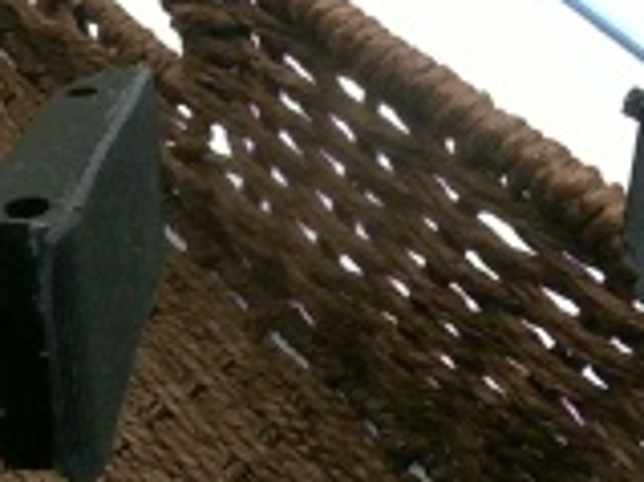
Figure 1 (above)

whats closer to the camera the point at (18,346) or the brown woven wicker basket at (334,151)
The point at (18,346), by the look of it.
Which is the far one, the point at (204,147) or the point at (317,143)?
It would be the point at (204,147).
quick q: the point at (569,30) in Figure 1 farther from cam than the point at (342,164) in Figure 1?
yes
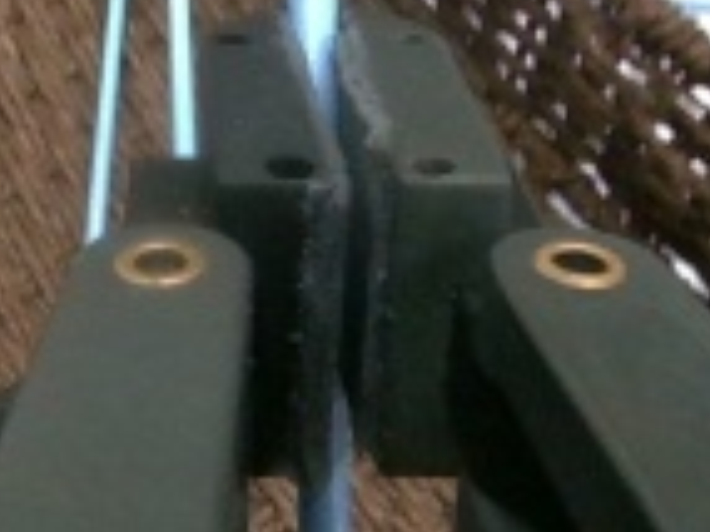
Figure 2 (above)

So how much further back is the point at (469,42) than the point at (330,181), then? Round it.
It's 20 cm farther away.
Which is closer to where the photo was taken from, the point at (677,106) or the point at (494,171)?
The point at (494,171) is closer.
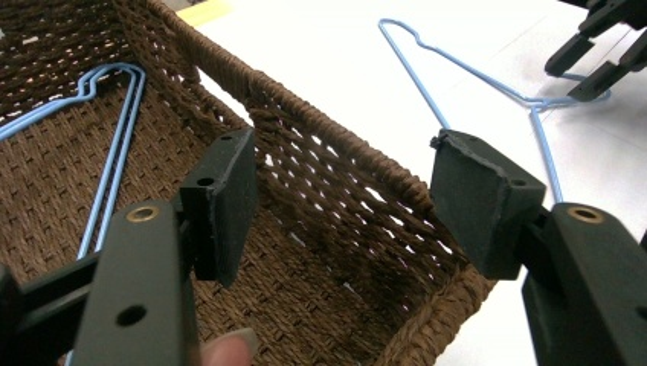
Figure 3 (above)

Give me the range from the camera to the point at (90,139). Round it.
Roughly 29 cm.
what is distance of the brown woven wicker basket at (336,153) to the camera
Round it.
About 16 cm from the camera.
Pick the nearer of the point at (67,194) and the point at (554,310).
Should be the point at (554,310).
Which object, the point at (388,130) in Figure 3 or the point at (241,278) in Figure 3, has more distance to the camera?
The point at (388,130) in Figure 3, it's more distant.
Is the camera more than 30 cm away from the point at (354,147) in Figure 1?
no
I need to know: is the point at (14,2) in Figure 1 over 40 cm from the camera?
no
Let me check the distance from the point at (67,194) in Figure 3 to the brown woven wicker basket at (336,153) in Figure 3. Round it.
I'd say 23 cm.
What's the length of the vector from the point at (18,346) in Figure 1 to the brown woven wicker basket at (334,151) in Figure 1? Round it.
Around 11 cm, point to point.
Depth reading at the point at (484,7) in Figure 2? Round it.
Roughly 27 cm from the viewpoint.
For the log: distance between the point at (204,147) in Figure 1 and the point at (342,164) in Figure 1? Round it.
About 5 cm.
